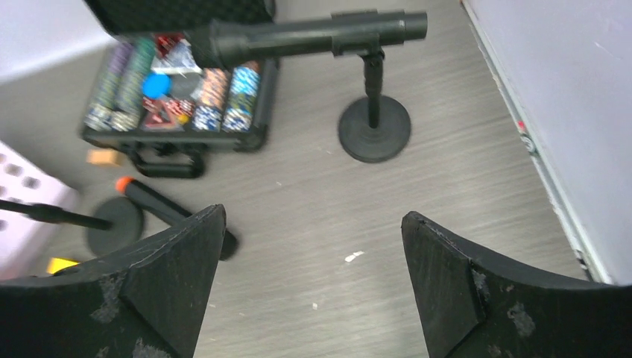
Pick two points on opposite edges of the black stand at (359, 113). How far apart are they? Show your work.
Real size ~ 9.3 cm
Endpoints: (339, 122), (394, 99)
Size in the image = sqrt((394 - 339)**2 + (122 - 99)**2) = 60 px
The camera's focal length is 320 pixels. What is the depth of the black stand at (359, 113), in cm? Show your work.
Depth = focal length * real size / size in the image = 320 * 9.3 / 60 = 49.6 cm
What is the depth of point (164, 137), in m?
0.520
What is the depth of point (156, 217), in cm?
52.3
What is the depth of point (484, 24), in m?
0.565
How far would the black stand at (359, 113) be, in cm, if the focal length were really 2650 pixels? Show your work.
Depth = focal length * real size / size in the image = 2650 * 9.3 / 60 = 410.8 cm
